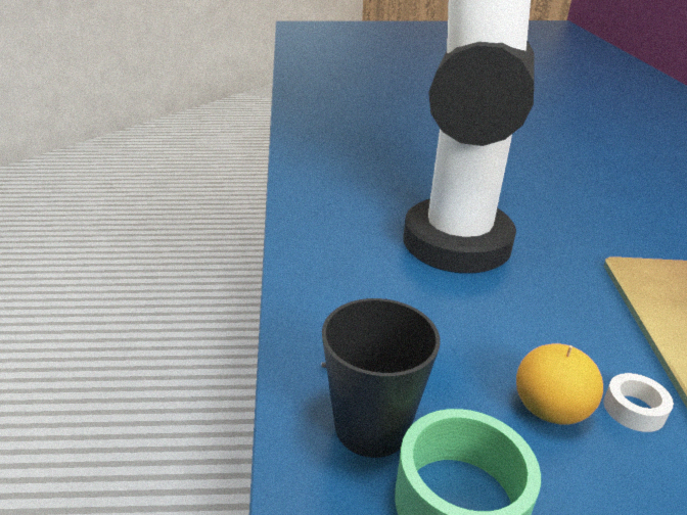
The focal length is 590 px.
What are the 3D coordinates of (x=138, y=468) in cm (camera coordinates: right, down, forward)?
(-45.2, 46.5, 128.2)

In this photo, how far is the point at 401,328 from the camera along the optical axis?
0.473m

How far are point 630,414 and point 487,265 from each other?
0.226 meters

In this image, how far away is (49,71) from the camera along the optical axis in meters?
2.522

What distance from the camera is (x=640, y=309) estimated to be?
62.2 centimetres

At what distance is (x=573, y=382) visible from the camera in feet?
1.542

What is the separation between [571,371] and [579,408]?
0.028m

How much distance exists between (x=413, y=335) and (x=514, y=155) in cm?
58.8

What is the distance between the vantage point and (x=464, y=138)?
1.987 ft

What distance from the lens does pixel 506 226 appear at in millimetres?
706

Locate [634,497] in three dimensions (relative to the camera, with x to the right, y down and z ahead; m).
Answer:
(0.212, 0.176, 0.450)

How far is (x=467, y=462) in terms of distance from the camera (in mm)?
467

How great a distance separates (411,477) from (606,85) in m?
1.147

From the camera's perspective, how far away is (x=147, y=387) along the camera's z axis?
1.482 metres

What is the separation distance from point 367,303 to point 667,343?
0.307m

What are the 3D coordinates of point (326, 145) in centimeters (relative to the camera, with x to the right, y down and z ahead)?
(-2.9, -18.4, 97.7)

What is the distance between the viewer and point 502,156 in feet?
2.104
